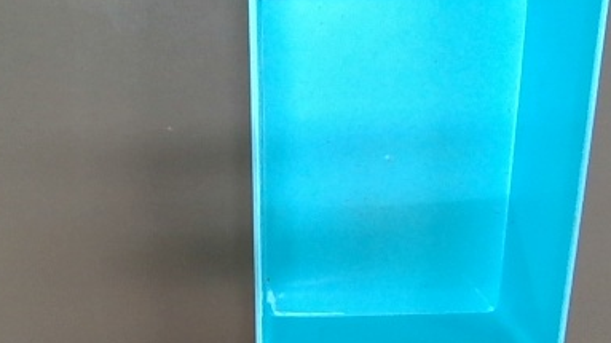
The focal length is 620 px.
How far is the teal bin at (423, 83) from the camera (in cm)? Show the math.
True size ≈ 25.8 cm
Opposite edges: (254, 171), (586, 163)
Apparent size = √((586 − 254)² + (171 − 163)²) = 332 px
Depth = focal length × true size / apparent size = 620 × 25.8 / 332 = 48.2 cm
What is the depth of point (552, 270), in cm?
48.3
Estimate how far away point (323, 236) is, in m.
0.561
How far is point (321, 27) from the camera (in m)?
0.513
